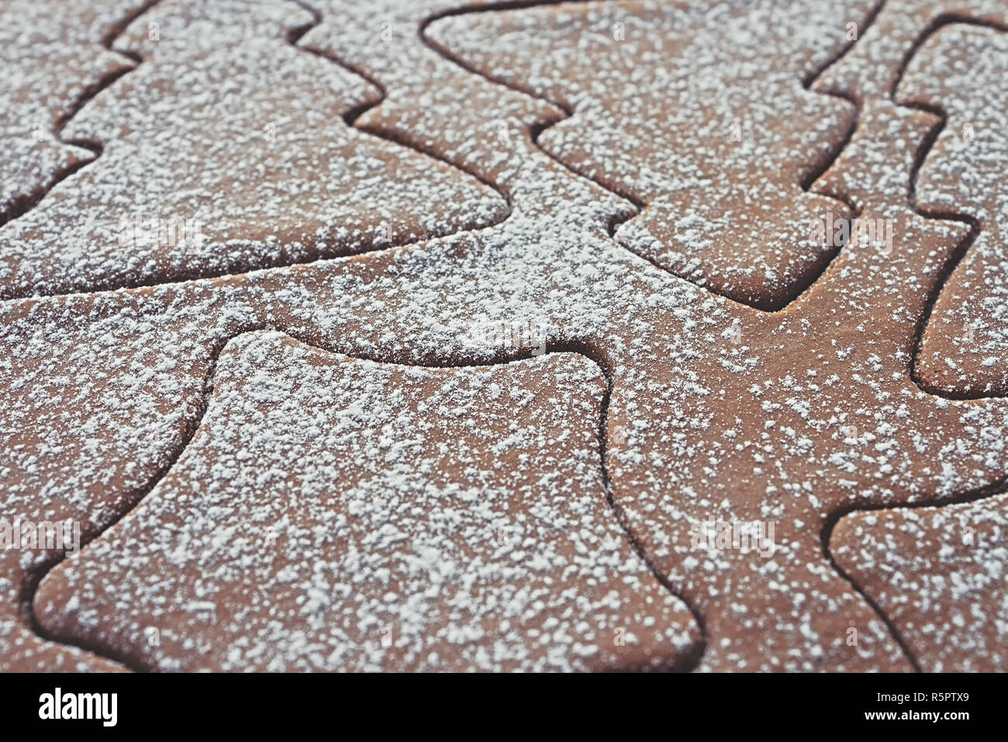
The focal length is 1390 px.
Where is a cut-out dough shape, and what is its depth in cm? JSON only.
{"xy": [378, 530], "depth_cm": 11.6}
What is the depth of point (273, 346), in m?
0.129
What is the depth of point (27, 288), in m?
0.136
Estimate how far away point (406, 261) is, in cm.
13.6
